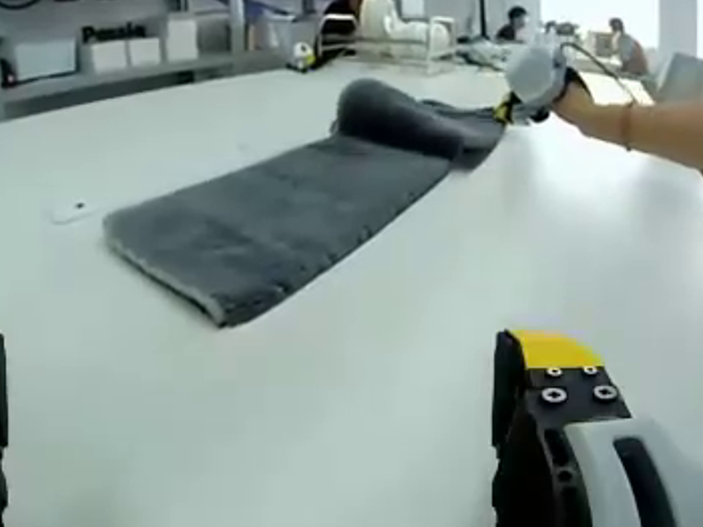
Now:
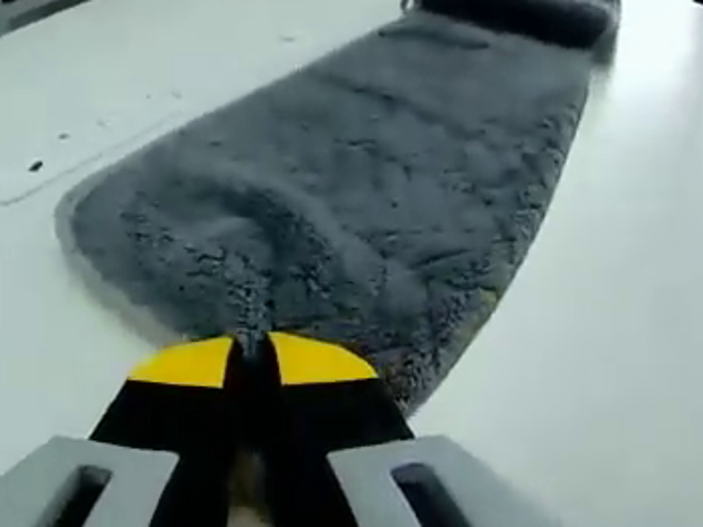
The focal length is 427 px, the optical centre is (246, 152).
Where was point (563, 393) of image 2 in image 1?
[362, 300]
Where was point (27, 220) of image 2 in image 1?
[78, 229]
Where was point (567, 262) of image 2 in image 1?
[380, 255]
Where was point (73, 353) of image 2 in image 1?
[116, 279]
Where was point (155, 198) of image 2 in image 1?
[162, 218]
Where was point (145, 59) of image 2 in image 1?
[146, 153]
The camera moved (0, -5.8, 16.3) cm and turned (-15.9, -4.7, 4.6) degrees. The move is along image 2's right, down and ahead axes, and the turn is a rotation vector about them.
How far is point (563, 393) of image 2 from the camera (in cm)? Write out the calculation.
Match in image 1: (362, 300)
Lens distortion: too large to triangulate
Depth ≈ 8.5 cm
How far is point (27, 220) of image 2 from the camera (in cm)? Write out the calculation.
Match in image 1: (78, 229)
Lens distortion: too large to triangulate
Depth ≈ 20.0 cm
